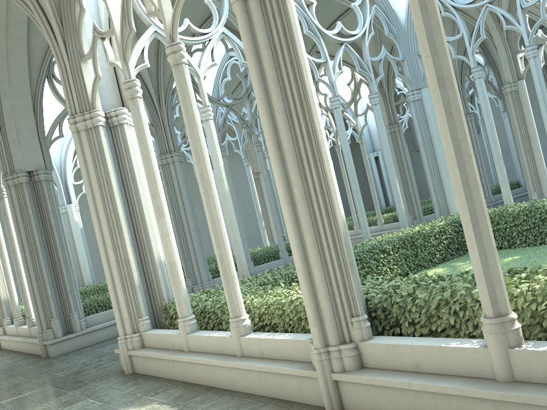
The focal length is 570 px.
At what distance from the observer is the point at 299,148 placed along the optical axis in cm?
518

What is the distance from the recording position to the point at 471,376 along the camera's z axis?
4.20 meters

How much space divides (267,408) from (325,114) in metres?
18.7

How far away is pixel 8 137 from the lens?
1241 centimetres

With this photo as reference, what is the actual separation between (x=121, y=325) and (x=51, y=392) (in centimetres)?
148

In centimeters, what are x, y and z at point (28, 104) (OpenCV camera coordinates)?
(-544, -222, 1266)

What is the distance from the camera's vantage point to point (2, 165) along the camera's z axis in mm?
12475

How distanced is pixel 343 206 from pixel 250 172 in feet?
56.0

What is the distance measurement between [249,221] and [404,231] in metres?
19.8

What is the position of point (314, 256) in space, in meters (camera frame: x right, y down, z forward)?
(0.37, 0.46, 5.14)

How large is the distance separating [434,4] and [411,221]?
17.0 m

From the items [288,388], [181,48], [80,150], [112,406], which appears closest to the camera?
[288,388]

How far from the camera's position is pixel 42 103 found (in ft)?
43.5

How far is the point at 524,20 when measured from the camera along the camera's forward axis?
11.9m

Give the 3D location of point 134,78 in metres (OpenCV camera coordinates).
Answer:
(-1.88, -1.71, 7.74)

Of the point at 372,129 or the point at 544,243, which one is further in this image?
the point at 372,129

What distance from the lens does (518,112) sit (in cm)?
1691

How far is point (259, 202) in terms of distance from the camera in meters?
27.2

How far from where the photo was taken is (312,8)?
1237 cm

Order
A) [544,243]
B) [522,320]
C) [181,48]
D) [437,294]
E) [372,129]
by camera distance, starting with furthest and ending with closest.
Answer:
[372,129], [544,243], [181,48], [437,294], [522,320]

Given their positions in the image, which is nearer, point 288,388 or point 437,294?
point 437,294

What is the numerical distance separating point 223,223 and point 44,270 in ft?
23.8

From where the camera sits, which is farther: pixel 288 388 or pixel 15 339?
pixel 15 339
